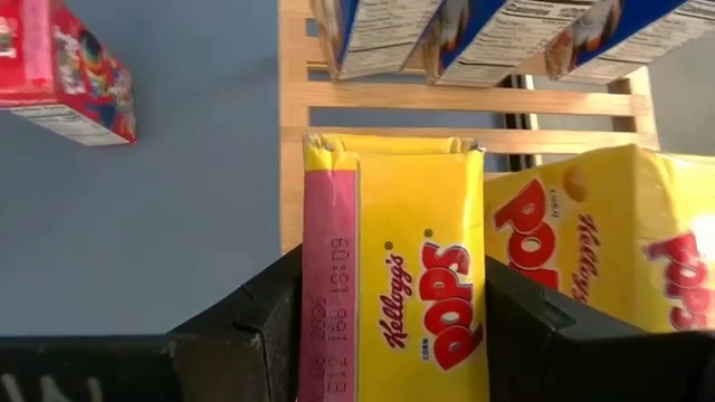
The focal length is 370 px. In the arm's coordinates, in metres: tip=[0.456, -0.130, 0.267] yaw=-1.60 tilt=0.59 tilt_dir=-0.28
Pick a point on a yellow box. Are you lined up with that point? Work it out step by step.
Yellow box: pixel (398, 292)
Where the gripper would land: (390, 260)
Gap right in the picture: about -0.006 m (measured parallel to the ground, though from here the point appears right of the landing spot)
Gap up in the picture: about -0.008 m
Picture right, in the arm's axes = (cos(yaw), sin(yaw)) = (cos(-1.60), sin(-1.60)) = (-0.029, -1.000)
Picture up, in the arm's axes = (-sin(yaw), cos(yaw)) = (1.000, -0.029)
Move = gap right * picture right + gap up * picture up = -0.006 * (-0.029, -1.000) + (-0.008) * (1.000, -0.029) = (-0.008, 0.006) m
Target = tip + move = (0.456, -0.130) + (-0.008, 0.006) = (0.448, -0.124) m
Length of the move = sqrt((-0.008)^2 + 0.006^2) = 0.010 m
Lined up (within 0.02 m)? 0.010 < 0.02, so yes
